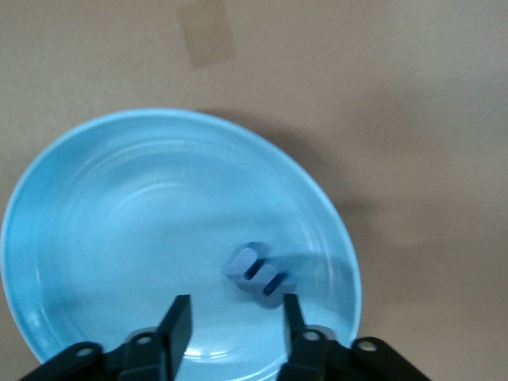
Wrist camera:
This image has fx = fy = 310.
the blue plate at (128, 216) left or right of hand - left
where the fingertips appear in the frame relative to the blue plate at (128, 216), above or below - below
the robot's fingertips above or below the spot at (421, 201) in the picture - below
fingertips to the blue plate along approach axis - 0.6 inches
